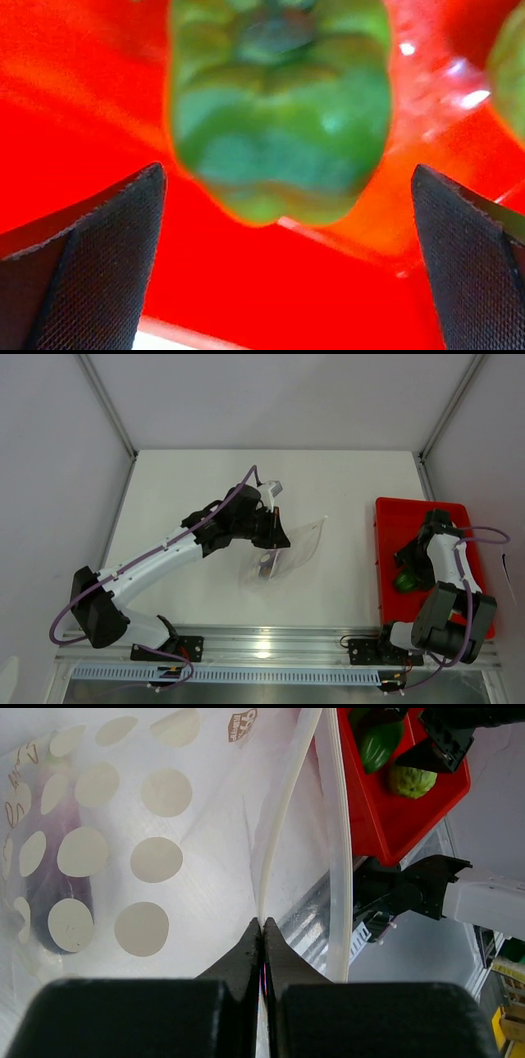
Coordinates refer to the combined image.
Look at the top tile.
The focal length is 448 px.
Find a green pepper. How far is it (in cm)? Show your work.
Position in the image: (277, 84)
Endpoints: (167, 92), (392, 92)
Span in the image = 392 - 167 = 225 px
Physical span ≈ 6.7 cm
Distance = focal length * physical span / span in the image = 448 * 6.7 / 225 = 13.3 cm
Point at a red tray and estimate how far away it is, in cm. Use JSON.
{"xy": [20, 119], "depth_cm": 18.5}
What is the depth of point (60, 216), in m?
0.102
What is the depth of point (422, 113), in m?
0.205
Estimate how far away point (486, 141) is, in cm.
21.6
